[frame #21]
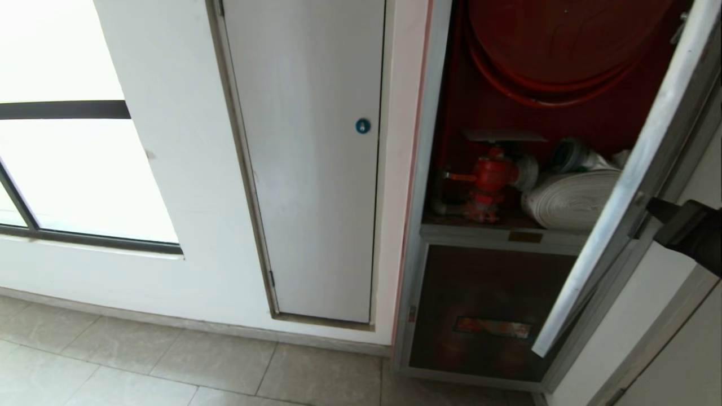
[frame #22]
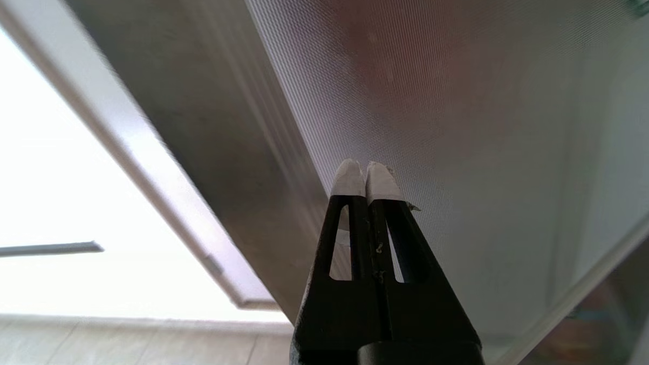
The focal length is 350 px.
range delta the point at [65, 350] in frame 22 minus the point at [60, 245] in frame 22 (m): 0.24
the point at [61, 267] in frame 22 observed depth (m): 1.54
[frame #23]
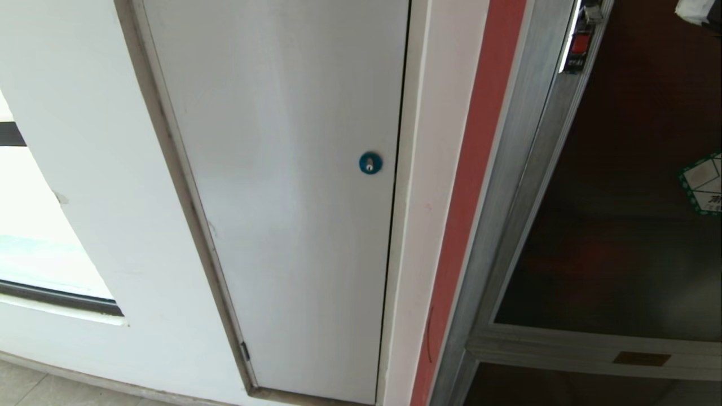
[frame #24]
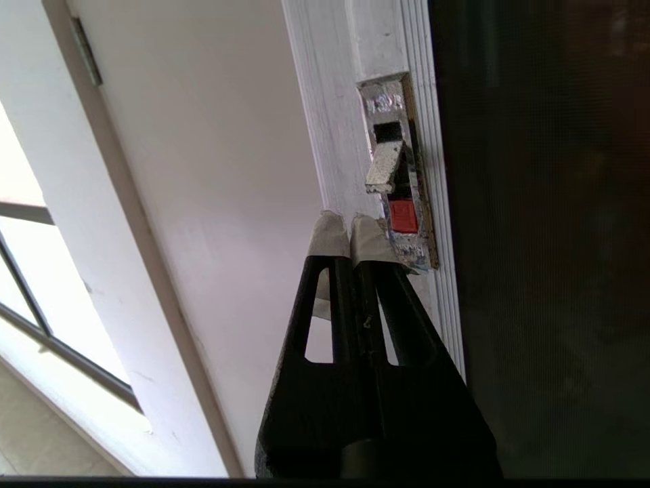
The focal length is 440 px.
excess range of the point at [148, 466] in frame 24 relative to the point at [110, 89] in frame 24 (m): 0.85
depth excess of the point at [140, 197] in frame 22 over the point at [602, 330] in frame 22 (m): 0.38
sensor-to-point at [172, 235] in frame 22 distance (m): 1.17
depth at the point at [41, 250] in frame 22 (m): 1.56
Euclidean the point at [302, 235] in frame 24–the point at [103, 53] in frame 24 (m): 0.42
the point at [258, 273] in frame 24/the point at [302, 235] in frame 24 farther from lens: point at [258, 273] in frame 24
